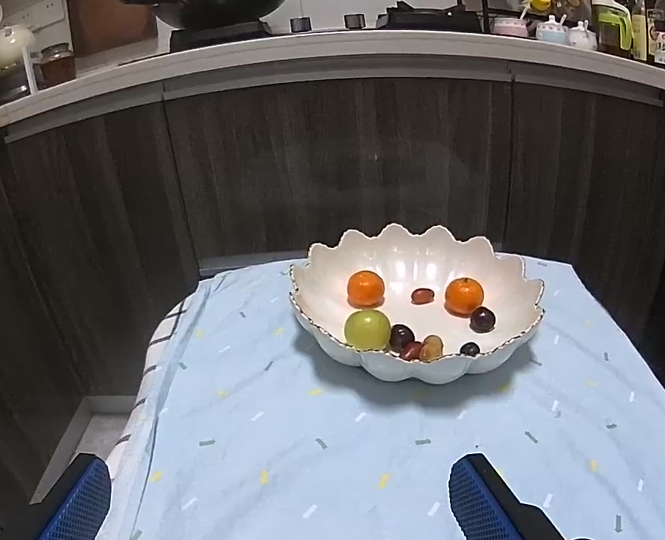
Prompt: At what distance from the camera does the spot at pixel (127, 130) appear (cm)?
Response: About 69.9 cm

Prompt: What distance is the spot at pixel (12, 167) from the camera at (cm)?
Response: About 70.3 cm

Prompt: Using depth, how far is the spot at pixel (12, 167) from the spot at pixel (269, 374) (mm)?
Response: About 686 mm

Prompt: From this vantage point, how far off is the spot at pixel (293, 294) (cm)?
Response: About 45.8 cm

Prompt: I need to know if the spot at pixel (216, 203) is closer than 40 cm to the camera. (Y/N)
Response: N

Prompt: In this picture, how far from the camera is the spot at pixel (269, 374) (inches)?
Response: About 17.6 in

